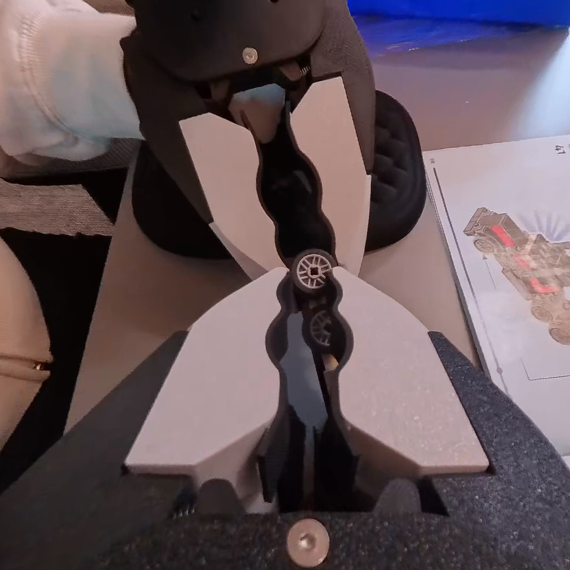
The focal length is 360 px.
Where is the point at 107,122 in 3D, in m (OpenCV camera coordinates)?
(-0.106, -0.100, 0.234)

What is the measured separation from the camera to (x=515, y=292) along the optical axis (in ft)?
0.647

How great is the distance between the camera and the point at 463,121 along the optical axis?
251mm

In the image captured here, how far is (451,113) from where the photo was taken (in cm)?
25.5

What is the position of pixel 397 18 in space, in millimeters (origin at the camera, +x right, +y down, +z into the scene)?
(97, -223, 298)

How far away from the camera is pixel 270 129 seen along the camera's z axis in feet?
0.570

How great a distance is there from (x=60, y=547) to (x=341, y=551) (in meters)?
0.041

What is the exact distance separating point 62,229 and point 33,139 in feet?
3.340

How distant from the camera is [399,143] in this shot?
224 mm

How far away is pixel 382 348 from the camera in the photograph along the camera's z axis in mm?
88

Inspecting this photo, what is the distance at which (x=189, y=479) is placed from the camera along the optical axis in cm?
6.3

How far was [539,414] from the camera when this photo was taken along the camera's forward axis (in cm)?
17.0

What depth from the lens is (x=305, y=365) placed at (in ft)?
0.638

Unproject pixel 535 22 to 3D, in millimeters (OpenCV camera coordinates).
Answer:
(205, -212, 278)
